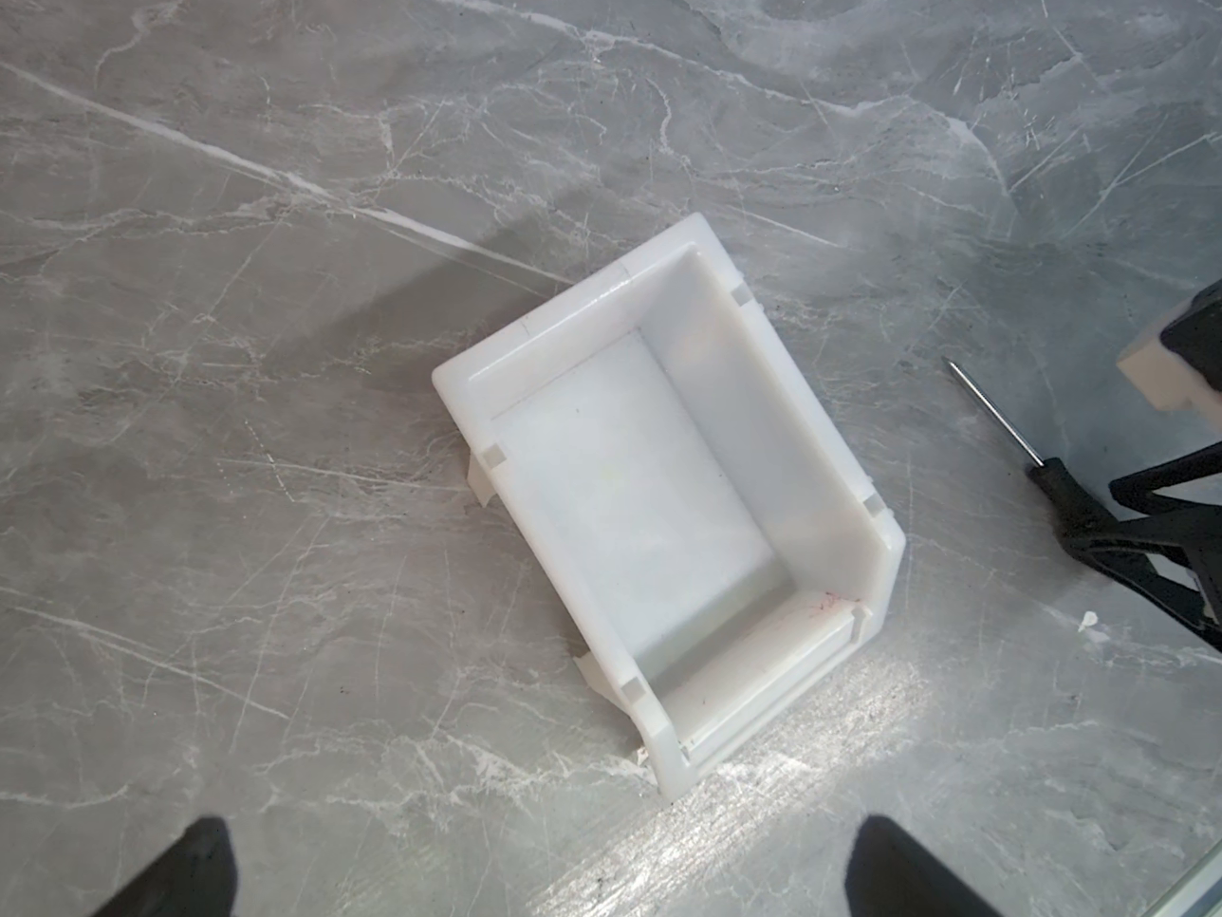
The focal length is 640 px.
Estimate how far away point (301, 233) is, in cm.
30.3
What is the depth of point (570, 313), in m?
0.231
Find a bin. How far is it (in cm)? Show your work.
Position in the image: (793, 405)
Endpoints: (550, 300), (802, 695)
Span in pixels = √((802 - 550)² + (695 - 300)²) = 469 px
Real span ≈ 18.3 cm
Distance from the camera = focal length · real span / span in pixels = 640 · 18.3 / 469 = 25.0 cm
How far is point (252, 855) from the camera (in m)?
0.264
